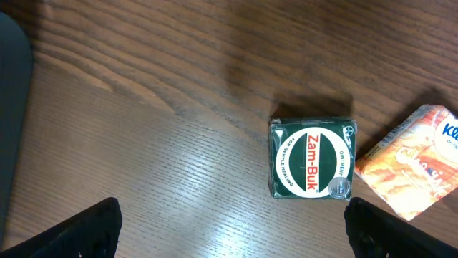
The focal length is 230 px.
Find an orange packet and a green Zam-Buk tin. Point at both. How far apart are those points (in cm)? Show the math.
Orange packet: pixel (408, 168), depth ≈ 16.6 cm
Green Zam-Buk tin: pixel (312, 142), depth ≈ 17.2 cm
Offset in the image plane ≈ 7.0 cm
Depth offset = 17.2 − 16.6 = 0.6 cm
Distance = √(offset in the image plane² + depth offset²) = √(7.0² + 0.6²) = 7.0 cm
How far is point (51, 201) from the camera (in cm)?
23.8
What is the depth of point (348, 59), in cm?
18.2
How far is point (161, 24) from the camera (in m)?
0.193
